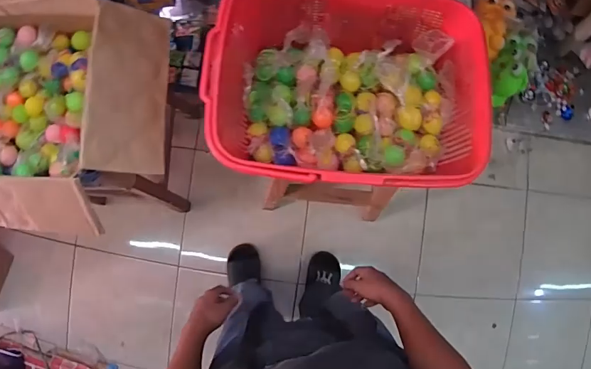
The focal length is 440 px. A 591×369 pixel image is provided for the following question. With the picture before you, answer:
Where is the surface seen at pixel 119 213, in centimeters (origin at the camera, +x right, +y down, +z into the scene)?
(-61.0, 10.6, 144.4)

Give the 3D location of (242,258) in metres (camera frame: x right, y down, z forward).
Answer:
(-0.167, 0.237, 1.378)

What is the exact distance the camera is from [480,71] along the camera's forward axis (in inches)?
23.60

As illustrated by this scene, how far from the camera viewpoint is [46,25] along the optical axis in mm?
656

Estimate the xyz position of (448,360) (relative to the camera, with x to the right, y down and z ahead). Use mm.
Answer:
(185, 213, 474)

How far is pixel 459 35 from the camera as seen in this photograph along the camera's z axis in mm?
632

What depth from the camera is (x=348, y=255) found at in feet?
4.648

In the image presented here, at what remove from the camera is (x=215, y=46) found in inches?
22.93

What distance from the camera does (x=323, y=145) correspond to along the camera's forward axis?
0.735 m

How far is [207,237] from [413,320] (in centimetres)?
99.5

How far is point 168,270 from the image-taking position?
1.430 m

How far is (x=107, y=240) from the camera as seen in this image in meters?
1.442

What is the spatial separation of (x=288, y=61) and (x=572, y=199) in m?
1.271

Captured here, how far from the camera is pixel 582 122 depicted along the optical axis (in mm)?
1412
